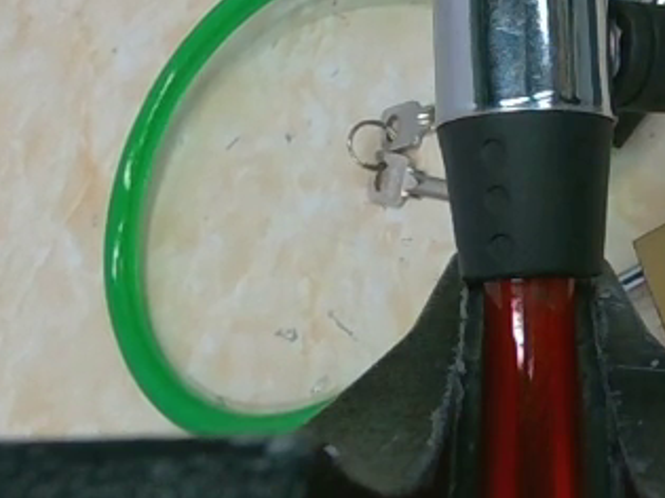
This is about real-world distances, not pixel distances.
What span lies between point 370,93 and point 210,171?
8.3cm

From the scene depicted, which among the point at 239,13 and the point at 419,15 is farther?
the point at 239,13

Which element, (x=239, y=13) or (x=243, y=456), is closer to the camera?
(x=243, y=456)

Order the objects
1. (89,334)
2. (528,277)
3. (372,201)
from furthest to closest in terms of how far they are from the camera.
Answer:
1. (89,334)
2. (372,201)
3. (528,277)

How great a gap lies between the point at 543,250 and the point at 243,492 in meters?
0.081

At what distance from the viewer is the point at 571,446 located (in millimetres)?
107

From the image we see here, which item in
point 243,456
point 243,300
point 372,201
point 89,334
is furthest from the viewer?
point 89,334

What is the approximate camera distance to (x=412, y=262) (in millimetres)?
314

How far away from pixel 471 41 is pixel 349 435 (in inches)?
2.20

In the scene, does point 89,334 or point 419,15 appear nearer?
point 419,15

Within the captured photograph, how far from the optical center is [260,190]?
372 millimetres

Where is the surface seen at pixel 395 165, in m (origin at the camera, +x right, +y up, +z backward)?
(0.023, 0.029, -0.324)

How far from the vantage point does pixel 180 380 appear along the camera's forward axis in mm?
368

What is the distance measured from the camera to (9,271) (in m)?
0.468

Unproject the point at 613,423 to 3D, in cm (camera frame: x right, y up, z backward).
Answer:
(2.6, -1.6, -8.3)

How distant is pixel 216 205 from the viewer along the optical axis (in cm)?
38.6

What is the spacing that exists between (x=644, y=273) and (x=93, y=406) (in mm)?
245

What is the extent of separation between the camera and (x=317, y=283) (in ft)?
1.113

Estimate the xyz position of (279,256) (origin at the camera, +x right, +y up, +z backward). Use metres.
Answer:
(-0.018, -0.002, -0.355)

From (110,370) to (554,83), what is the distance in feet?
1.047

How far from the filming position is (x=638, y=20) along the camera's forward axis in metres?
0.126

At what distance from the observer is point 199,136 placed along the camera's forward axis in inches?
15.95
